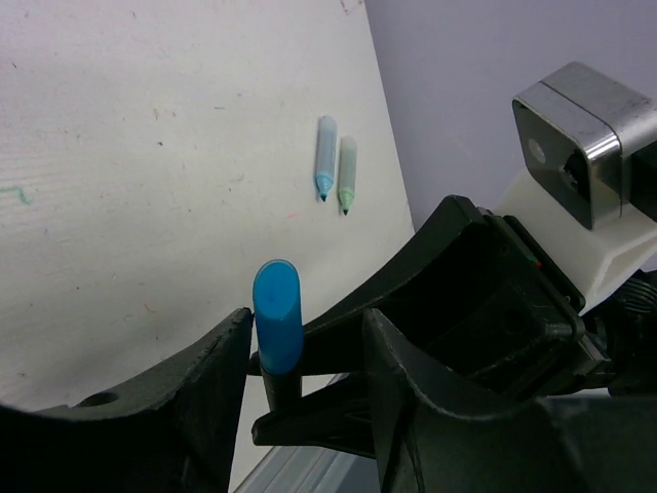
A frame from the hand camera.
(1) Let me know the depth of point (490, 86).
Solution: From the lens, point (490, 86) is about 613 mm away.
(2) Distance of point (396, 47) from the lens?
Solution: In camera coordinates, point (396, 47) has a depth of 656 mm.
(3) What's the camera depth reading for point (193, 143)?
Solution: Point (193, 143) lies at roughly 292 mm from the camera.
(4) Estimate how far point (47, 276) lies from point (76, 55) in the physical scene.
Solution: A straight line from point (76, 55) to point (47, 276) would be 126 mm long.
